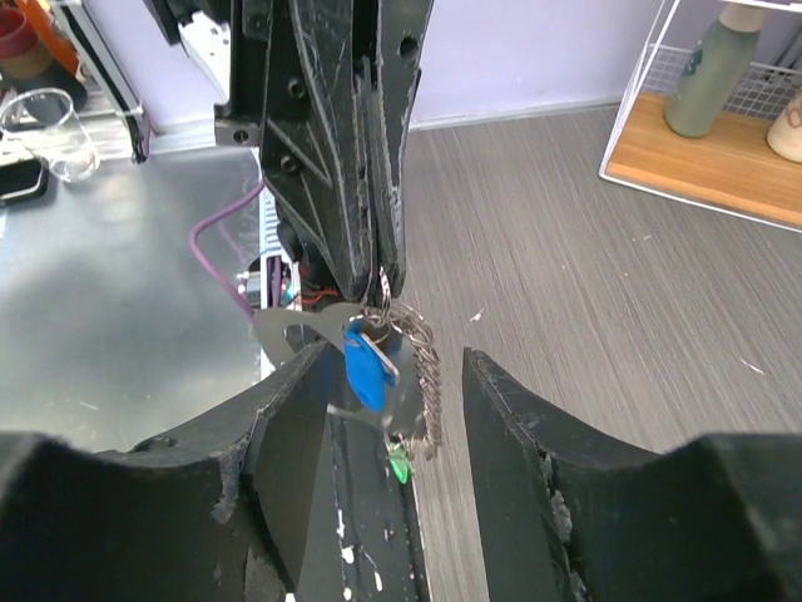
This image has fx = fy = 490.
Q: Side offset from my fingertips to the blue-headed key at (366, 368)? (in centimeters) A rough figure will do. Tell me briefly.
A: That's 1 centimetre left.
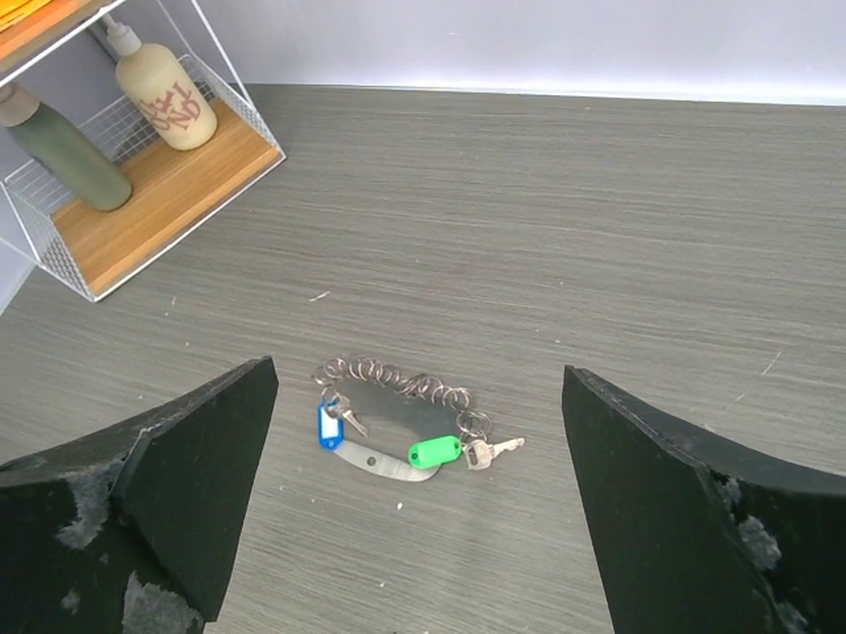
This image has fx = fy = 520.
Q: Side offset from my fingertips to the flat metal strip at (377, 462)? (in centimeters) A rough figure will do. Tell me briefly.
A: That's 4 centimetres left.
